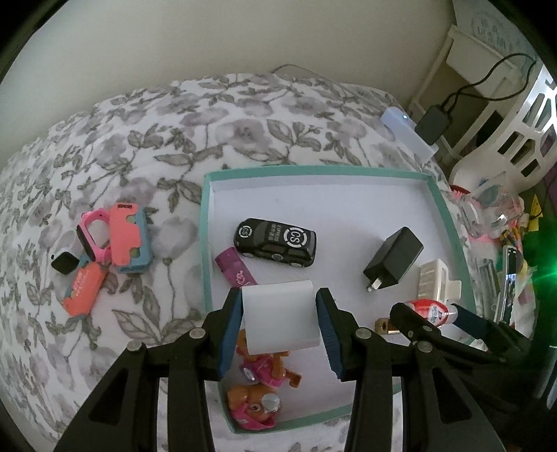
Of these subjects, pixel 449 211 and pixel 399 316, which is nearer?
pixel 399 316

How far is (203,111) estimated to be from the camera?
267 mm

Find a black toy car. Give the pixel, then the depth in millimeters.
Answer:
[277,242], 171 millimeters

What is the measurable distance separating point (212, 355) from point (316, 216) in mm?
172

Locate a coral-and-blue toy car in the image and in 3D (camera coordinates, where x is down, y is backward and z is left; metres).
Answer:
(129, 238), at (0.000, -0.164, 0.137)

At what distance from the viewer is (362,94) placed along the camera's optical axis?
34.6 centimetres

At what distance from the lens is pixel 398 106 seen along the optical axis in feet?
1.172

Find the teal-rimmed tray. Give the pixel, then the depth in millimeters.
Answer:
(205, 216), 178 millimeters

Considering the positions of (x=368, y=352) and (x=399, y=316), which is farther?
(x=399, y=316)

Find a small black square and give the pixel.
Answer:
(64, 263)

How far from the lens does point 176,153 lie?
0.231 meters

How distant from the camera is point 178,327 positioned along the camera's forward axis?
0.164 metres

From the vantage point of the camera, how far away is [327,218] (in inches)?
8.49

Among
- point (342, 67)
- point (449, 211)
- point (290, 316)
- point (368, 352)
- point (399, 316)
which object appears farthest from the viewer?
point (342, 67)

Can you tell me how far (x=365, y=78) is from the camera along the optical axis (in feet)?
1.219

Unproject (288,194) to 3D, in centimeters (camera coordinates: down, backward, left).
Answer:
(-4.6, -22.1, -1.2)

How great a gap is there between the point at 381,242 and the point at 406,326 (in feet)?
0.362

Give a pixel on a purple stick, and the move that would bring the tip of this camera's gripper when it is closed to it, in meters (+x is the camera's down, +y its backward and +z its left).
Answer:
[237, 269], offset (-0.008, -0.046, 0.034)

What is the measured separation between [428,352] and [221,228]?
0.187 meters

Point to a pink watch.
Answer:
(92, 235)

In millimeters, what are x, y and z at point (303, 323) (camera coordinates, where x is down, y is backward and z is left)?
(46, -110, -14)

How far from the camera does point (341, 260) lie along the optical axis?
7.89 inches

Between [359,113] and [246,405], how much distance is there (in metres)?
0.422
